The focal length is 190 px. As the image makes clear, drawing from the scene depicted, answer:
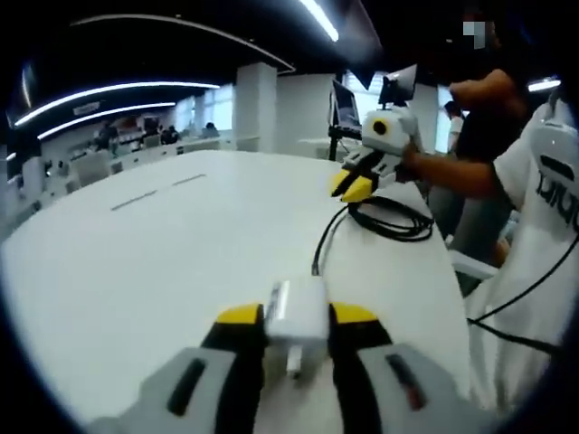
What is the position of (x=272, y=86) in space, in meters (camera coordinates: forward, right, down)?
(3.868, -0.508, -3.187)

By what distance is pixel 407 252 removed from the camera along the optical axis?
0.20m

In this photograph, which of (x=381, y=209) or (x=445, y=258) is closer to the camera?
(x=445, y=258)

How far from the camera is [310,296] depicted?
3.93 inches

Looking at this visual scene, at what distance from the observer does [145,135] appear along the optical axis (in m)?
3.16

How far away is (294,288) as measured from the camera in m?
0.11

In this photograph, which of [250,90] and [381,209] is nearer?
[381,209]

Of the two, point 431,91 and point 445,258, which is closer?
point 445,258

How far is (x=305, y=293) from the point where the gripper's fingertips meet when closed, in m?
0.03

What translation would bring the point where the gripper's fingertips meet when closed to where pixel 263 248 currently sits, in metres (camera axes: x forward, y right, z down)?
(0.084, -0.030, -0.015)

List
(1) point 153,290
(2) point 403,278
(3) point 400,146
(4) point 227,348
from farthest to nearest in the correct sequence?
(3) point 400,146
(2) point 403,278
(1) point 153,290
(4) point 227,348

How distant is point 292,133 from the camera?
15.352 ft

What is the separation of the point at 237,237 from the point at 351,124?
0.88 meters

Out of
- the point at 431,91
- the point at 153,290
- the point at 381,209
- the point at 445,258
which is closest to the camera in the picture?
the point at 153,290

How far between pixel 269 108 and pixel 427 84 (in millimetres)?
3934

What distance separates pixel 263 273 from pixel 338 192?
0.15 metres

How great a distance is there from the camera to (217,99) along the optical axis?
4677 mm

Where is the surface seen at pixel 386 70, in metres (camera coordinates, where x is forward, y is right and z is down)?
(3.066, 2.168, -3.387)

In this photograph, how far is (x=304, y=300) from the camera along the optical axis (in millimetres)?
97

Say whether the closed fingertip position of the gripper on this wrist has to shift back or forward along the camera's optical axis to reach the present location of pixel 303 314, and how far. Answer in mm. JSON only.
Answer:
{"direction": "back", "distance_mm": 37}

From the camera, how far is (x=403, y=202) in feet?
1.22

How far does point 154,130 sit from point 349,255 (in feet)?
16.44

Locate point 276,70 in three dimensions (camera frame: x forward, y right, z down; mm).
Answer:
(3816, -437, -3712)

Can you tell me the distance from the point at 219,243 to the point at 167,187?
0.32 m

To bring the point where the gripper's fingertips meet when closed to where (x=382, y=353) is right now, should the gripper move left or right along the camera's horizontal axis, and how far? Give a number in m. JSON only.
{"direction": "right", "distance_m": 0.037}

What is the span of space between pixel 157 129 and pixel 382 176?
16.297ft

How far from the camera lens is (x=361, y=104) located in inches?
152.05
